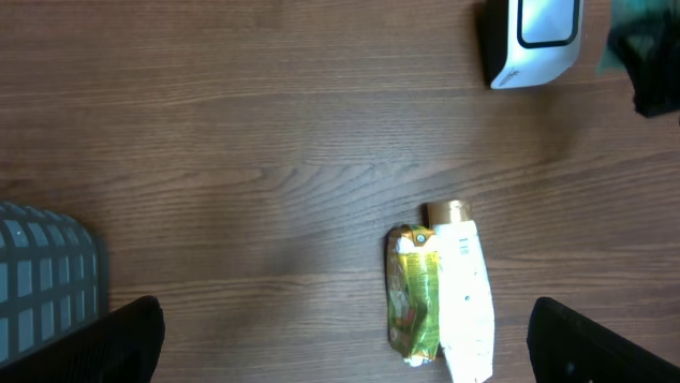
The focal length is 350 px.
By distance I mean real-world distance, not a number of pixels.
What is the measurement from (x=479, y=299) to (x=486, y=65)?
0.29 meters

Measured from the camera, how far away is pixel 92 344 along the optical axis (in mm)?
69

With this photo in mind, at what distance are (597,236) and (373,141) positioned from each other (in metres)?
0.31

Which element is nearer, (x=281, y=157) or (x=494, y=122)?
(x=281, y=157)

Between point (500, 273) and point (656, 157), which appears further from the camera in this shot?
point (656, 157)

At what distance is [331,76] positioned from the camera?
0.42 metres

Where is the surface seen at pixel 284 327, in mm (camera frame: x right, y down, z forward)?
(-62, 153, 390)

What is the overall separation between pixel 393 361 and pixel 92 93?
461mm

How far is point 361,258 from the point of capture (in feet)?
1.33

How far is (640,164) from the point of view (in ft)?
1.48

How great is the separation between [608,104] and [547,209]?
0.553 ft

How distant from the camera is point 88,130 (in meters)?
0.39

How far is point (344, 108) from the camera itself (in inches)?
16.58

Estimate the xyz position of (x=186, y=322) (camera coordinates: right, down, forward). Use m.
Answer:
(-0.170, 0.144, 0.381)

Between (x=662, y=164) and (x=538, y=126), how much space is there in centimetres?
17.7

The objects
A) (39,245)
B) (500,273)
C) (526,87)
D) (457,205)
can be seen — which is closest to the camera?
(39,245)

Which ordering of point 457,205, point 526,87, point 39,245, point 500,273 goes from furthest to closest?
point 526,87 → point 500,273 → point 457,205 → point 39,245

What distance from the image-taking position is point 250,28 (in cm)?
42.0

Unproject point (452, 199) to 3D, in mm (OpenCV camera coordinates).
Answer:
(136, 9, 423)

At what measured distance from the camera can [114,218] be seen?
385mm

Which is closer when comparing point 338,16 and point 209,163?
point 209,163

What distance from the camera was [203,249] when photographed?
390 millimetres

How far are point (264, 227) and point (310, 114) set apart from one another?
14.4 cm
